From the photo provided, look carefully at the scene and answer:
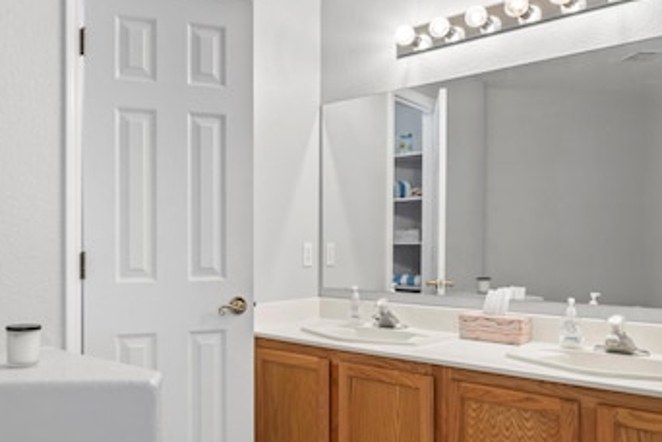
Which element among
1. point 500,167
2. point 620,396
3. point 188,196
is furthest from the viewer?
point 500,167

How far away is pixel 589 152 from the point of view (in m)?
2.49

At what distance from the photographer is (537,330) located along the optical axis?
8.26ft

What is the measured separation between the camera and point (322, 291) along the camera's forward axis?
3205 mm

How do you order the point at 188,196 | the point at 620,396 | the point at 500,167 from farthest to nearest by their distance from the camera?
the point at 500,167 → the point at 188,196 → the point at 620,396

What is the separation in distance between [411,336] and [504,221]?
23.7 inches

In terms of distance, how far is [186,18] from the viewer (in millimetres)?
2283

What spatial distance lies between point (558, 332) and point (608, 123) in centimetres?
79

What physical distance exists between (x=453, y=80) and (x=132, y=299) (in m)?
1.68

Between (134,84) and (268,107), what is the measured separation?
924 mm

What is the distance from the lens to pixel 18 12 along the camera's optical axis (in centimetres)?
181

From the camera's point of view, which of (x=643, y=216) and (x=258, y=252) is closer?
(x=643, y=216)

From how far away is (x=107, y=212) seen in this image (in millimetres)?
2078

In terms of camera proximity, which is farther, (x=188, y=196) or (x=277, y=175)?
(x=277, y=175)

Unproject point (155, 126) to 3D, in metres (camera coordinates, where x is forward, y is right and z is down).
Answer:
(2.21, -0.65, -0.34)

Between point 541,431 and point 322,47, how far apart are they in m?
2.15

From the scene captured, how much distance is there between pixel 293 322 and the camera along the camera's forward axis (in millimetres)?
3041

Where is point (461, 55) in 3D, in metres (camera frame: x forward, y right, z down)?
(2.84, 0.54, -0.71)

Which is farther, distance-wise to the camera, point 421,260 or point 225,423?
point 421,260

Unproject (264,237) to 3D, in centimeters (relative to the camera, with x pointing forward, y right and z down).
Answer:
(294, -33, 8)

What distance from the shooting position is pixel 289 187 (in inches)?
122

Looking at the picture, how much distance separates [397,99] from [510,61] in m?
0.51

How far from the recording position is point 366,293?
305 centimetres
